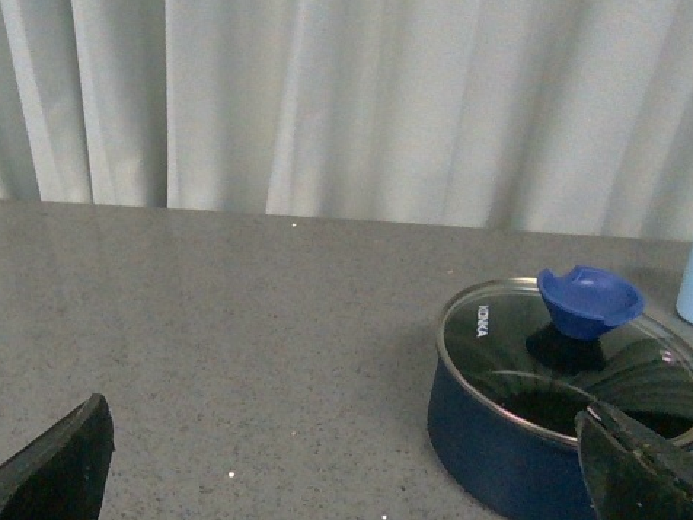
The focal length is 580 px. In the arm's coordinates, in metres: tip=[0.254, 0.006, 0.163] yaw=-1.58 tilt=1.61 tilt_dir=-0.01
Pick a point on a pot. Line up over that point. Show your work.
Pot: pixel (505, 442)
Spot straight below the gripper: below the picture
Gap right in the picture ≈ 0.122 m
Gap up in the picture ≈ 0.175 m
Picture right, in the arm's axes = (cos(yaw), sin(yaw)) = (cos(-1.58), sin(-1.58)) = (-0.009, -1.000)
Picture up, in the arm's axes = (-sin(yaw), cos(yaw)) = (1.000, -0.009)
Move = gap right × picture right + gap up × picture up = 0.122 × (-0.009, -1.000) + 0.175 × (1.000, -0.009) = (0.174, -0.124) m
Goal = tip + move = (0.254, 0.006) + (0.174, -0.124) = (0.428, -0.118) m
Length of the move = √(0.174² + (-0.124)²) = 0.214 m
Lined up before the move (within 0.02 m)? 0.214 ≥ 0.02, so no
